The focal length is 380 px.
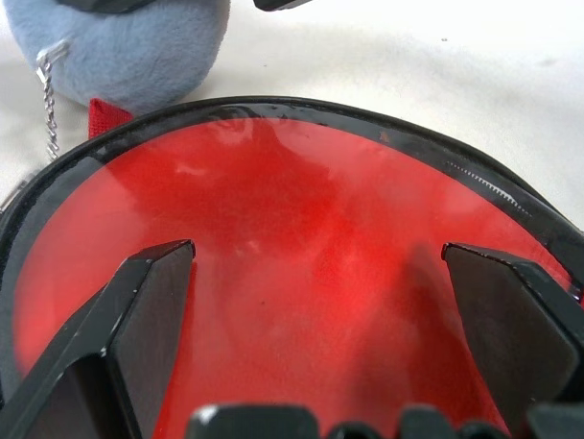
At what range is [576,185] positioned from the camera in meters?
0.17

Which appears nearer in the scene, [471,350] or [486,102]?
[471,350]

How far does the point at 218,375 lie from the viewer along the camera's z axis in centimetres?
9.1

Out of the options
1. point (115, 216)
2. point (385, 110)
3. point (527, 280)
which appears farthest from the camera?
point (385, 110)

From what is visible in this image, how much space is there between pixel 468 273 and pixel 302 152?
0.07m

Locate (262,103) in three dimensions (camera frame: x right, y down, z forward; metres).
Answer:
(-0.012, -0.046, 0.151)

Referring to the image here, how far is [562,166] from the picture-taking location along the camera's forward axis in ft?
0.57

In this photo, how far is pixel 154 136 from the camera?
0.14 metres

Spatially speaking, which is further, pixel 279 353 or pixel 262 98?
pixel 262 98

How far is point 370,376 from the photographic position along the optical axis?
0.307 ft

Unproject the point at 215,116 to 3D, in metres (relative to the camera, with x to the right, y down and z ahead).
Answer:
(-0.029, -0.039, 0.144)

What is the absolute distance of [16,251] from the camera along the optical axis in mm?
98

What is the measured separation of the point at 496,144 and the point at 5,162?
0.21m

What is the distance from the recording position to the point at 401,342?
0.326ft

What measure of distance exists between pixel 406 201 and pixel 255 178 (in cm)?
5.3

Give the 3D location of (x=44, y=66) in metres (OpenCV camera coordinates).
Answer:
(-0.088, -0.054, 0.132)

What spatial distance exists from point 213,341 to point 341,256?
4.5 centimetres

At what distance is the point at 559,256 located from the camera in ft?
0.38

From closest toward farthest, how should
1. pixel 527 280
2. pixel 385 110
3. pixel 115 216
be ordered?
pixel 527 280 → pixel 115 216 → pixel 385 110

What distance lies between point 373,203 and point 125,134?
90 mm

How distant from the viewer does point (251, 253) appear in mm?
114

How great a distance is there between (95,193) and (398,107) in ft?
0.48
